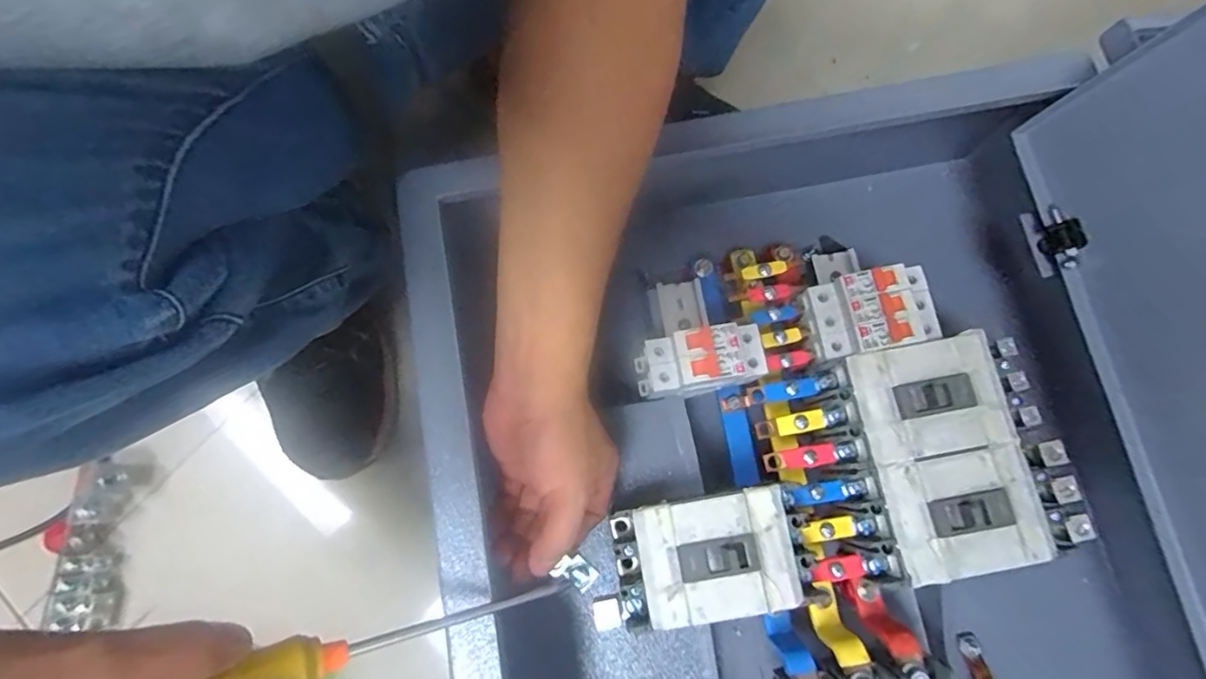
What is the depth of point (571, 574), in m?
0.368
